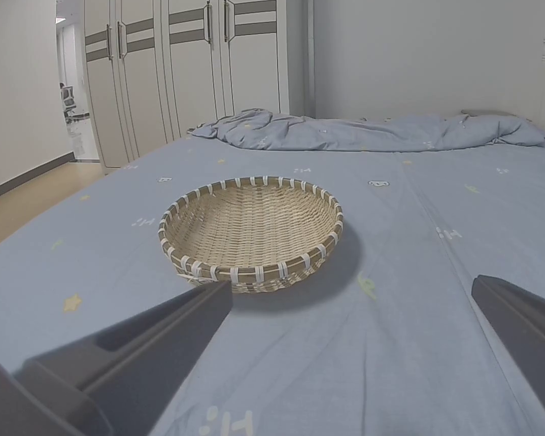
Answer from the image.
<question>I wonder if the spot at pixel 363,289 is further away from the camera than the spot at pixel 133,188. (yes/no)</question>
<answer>no</answer>
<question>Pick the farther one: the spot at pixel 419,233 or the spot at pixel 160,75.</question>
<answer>the spot at pixel 160,75</answer>
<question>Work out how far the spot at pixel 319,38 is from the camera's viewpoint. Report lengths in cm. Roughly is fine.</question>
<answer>approximately 152 cm</answer>
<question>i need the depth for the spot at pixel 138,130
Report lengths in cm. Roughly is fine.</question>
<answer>approximately 173 cm</answer>
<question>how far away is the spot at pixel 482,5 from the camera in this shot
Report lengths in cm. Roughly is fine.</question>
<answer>approximately 103 cm</answer>
